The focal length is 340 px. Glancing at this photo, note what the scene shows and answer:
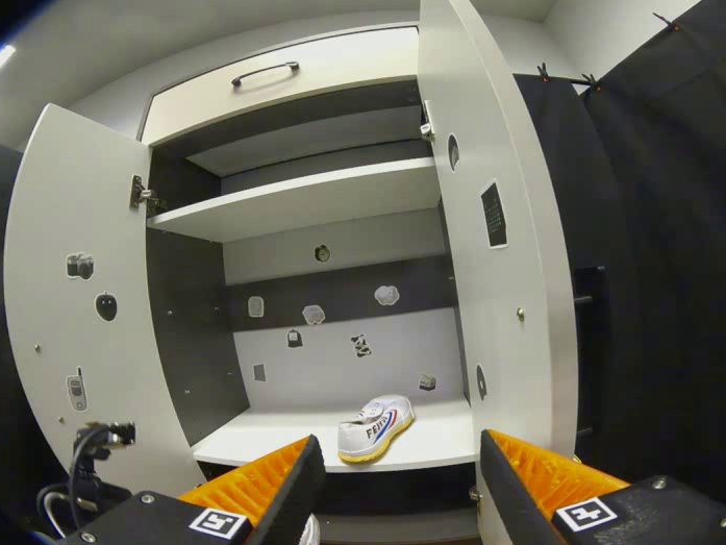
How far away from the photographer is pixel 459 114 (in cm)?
22.0

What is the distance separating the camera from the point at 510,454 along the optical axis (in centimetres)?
11.1

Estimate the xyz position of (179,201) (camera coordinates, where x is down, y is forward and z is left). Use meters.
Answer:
(-0.158, 0.568, 0.362)

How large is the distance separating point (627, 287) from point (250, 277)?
1.007 m

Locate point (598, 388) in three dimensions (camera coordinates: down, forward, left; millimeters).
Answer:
(371, 710, -658)

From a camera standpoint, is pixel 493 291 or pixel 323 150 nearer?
pixel 493 291

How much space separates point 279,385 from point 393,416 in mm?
315

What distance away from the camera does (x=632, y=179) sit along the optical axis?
2.356ft

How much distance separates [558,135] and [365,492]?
1.185 meters

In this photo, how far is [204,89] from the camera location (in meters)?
0.470

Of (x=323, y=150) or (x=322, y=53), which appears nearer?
(x=322, y=53)

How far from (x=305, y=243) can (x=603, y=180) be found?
885mm

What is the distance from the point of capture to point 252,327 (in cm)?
70.6

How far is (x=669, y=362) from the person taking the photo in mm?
595

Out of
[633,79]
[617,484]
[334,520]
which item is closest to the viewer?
[617,484]

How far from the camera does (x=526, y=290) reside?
15.3 cm

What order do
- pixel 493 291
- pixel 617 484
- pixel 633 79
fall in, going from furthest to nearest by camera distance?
pixel 633 79
pixel 493 291
pixel 617 484

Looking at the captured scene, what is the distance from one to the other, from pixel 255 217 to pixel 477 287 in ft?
1.445

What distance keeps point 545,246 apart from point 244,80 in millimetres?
569

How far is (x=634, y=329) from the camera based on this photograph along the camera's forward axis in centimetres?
70.8

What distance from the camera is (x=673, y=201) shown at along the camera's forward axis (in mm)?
584

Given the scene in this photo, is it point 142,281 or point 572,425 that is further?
point 142,281

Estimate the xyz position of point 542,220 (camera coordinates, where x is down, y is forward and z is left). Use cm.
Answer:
(-2.8, 13.3, -8.1)
